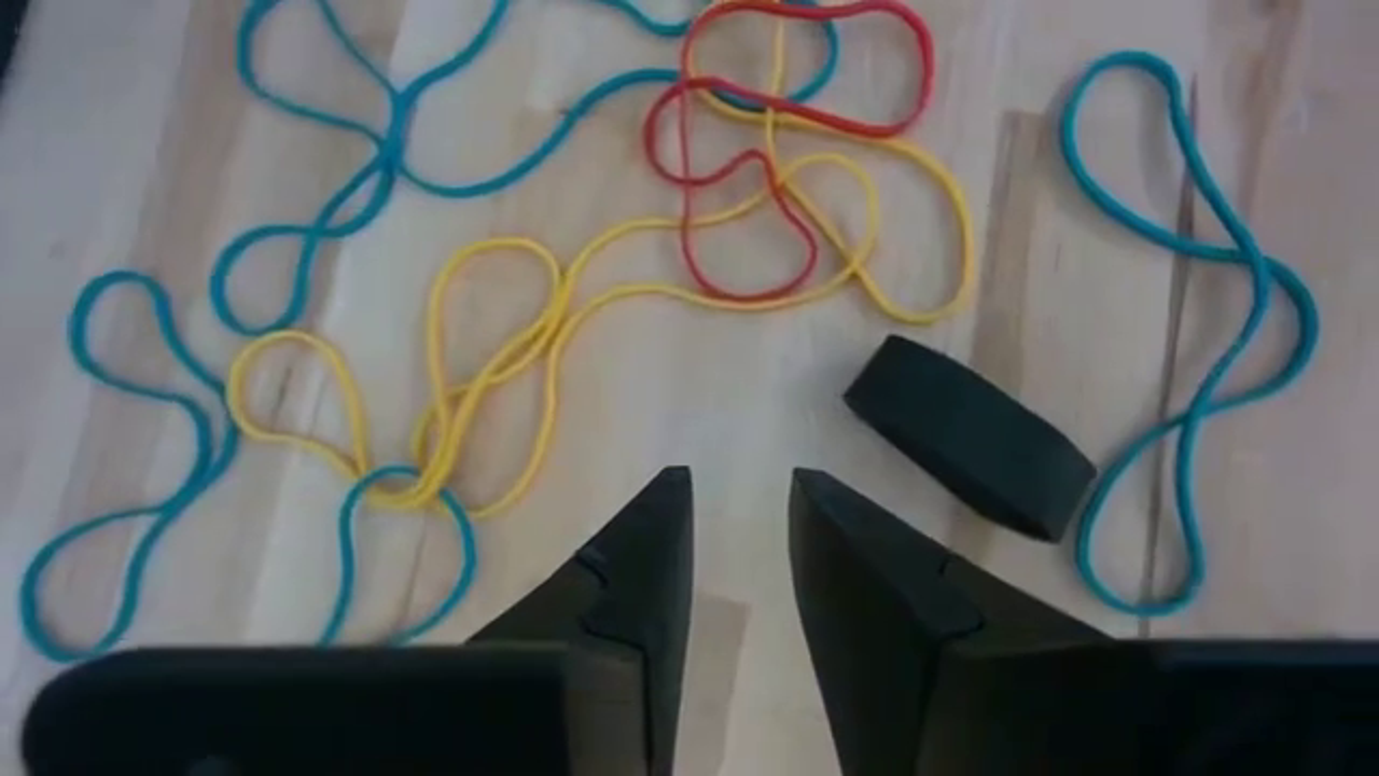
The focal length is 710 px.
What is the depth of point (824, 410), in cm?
17.6
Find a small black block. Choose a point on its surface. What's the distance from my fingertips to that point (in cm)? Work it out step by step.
Where the fingertips would meet: at (754, 504), depth ≈ 10.9 cm
Small black block: at (1003, 460), depth ≈ 15.1 cm
Forward = object depth - fingertip depth = 15.1 - 10.9 = 4.2 cm
Right of the fingertips ≈ 5.8 cm
Down from the fingertips ≈ -0.2 cm
Total distance = sqrt(forward^2 + right^2 + down^2) = sqrt(4.2^2 + 5.8^2 + (-0.2)^2) = 7.2 cm
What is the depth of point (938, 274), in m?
0.177
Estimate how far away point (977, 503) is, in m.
0.162
